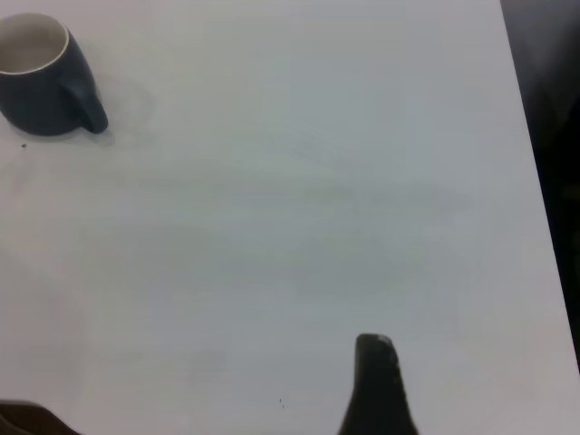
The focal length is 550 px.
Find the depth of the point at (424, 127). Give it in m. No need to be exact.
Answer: About 0.59 m.
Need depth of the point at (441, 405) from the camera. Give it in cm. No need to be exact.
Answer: It's roughly 46 cm from the lens.
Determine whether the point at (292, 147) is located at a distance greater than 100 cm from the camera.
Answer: no
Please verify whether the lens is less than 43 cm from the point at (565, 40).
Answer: no
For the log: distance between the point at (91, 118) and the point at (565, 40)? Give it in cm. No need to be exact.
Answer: Straight line: 79 cm.
